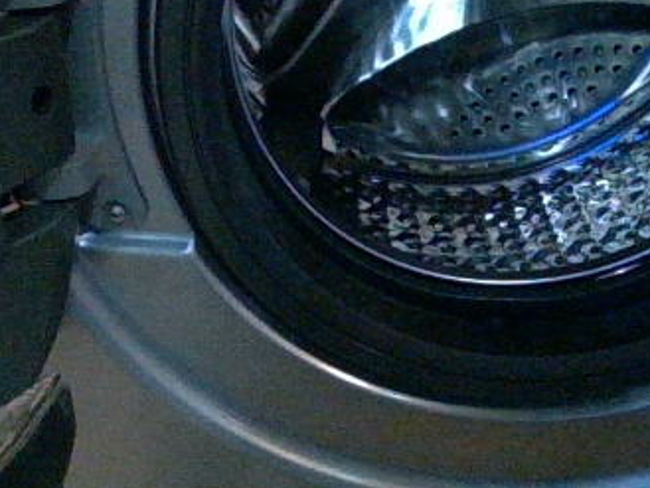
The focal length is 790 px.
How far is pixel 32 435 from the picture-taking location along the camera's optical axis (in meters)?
0.084

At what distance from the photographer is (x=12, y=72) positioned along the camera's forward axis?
0.974 ft

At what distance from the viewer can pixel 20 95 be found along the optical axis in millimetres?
304

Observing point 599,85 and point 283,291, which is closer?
point 283,291

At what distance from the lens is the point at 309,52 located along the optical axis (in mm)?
775

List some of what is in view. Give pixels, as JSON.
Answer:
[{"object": "drum", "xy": [554, 168]}]

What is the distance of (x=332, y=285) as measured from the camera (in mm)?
432

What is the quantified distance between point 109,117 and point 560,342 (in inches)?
10.84

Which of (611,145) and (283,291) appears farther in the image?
(611,145)

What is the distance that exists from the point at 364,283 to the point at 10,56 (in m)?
0.236

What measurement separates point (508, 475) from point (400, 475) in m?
0.065

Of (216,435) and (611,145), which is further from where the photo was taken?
(611,145)

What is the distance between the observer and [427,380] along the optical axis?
443 millimetres

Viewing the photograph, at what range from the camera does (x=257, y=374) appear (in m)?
0.432

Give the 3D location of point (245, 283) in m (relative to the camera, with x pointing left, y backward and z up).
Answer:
(0.041, -0.408, -0.021)

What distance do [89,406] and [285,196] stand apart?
0.162 metres

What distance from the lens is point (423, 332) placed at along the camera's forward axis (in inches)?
17.59

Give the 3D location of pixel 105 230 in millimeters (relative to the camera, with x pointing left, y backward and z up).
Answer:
(109, -389, 7)
